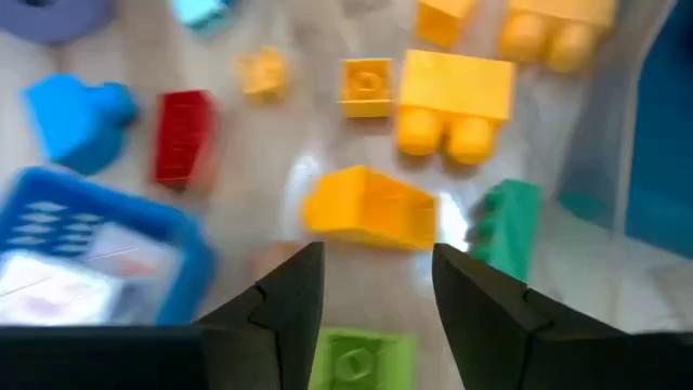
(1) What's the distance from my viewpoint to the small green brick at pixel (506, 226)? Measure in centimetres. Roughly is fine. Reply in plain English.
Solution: The small green brick at pixel (506, 226) sits about 18 cm away.
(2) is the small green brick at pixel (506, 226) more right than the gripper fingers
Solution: Yes.
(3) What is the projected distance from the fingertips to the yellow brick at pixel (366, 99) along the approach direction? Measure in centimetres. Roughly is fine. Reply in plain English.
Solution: 14 cm forward.
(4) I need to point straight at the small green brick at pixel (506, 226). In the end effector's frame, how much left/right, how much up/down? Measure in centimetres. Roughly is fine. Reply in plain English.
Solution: The alignment correction needed for the small green brick at pixel (506, 226) in the gripper's frame is 7 cm right and 2 cm down.
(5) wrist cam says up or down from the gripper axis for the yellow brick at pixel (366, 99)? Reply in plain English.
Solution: Up, in the image.
